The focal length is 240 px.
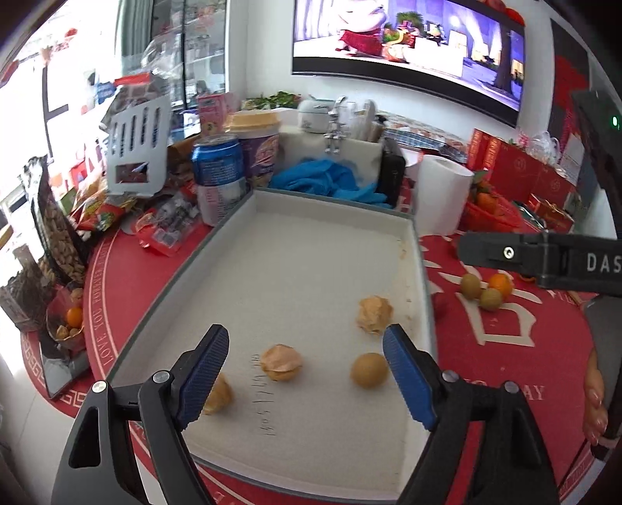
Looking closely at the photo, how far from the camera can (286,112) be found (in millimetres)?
328

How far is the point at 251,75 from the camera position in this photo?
60.95 inches

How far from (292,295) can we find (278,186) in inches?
6.90

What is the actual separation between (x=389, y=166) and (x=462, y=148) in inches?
60.42

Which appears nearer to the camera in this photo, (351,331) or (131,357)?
(131,357)

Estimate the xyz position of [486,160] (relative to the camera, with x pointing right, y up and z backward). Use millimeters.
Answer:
(1175, 678, -1108)

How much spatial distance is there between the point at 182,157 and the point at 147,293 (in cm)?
24.5

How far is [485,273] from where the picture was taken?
0.250 metres

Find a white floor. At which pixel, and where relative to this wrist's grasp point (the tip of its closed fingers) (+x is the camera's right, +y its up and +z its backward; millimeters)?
[249, 249], offset (-61, 52, -128)

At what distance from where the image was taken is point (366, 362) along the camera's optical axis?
0.470 ft

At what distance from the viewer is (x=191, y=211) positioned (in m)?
0.298

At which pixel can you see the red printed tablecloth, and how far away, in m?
[496, 361], 0.160 m

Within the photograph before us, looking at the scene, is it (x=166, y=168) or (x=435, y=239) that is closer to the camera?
(x=166, y=168)

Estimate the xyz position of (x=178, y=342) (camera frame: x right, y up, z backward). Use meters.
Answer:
(-0.104, -0.064, -0.169)

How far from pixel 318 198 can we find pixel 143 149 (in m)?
0.247

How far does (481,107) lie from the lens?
1.154 m

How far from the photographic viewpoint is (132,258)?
248 mm

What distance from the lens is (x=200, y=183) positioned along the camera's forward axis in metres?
0.250

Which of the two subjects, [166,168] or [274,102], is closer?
[166,168]

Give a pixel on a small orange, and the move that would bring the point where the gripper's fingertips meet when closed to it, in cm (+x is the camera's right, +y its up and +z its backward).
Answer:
(502,284), offset (22.1, 1.3, -7.0)
